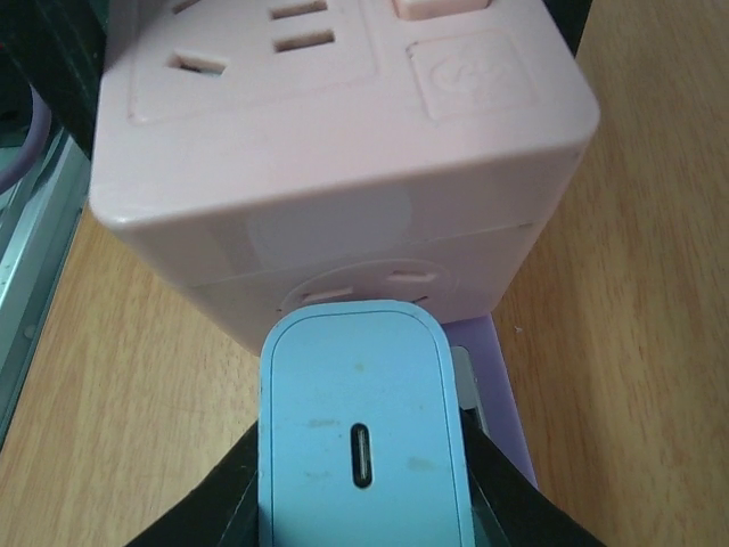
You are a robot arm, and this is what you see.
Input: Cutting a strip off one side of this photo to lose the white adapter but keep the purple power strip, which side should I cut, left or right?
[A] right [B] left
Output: B
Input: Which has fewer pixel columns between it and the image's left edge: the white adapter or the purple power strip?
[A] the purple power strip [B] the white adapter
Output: B
